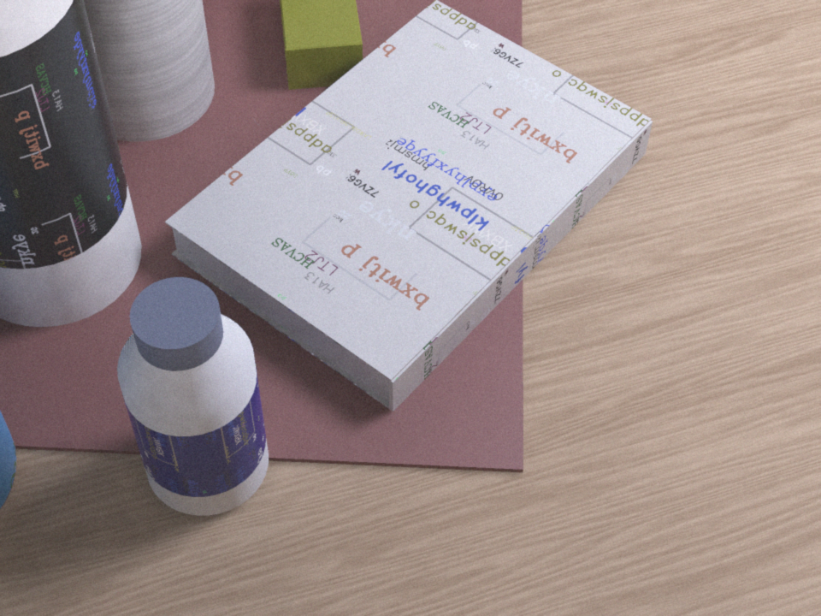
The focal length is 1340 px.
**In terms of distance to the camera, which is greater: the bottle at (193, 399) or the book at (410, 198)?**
The book.

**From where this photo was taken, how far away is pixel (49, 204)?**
51.0 centimetres.

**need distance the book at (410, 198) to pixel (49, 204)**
15.5 centimetres.

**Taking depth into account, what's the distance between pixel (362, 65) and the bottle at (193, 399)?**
23.2 centimetres.

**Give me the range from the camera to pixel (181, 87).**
61.6 centimetres.

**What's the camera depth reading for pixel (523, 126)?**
60.9 centimetres.

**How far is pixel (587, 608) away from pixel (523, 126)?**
22.4 centimetres.

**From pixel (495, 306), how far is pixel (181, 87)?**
17.9 centimetres.

